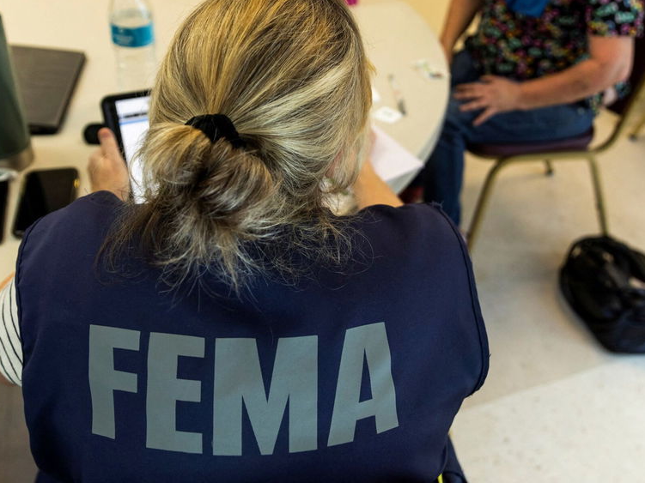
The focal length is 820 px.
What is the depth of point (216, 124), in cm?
84.5
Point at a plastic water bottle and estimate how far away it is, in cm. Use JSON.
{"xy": [132, 33], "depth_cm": 145.3}
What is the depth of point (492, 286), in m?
2.08
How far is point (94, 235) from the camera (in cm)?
88.0
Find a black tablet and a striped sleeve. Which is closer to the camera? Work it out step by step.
Black tablet: pixel (128, 126), depth ~ 124.9 cm
Striped sleeve: pixel (4, 333), depth ~ 94.3 cm
Comparison: 94.3 < 124.9
Closer: striped sleeve
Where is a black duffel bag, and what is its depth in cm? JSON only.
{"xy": [622, 295], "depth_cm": 187.5}
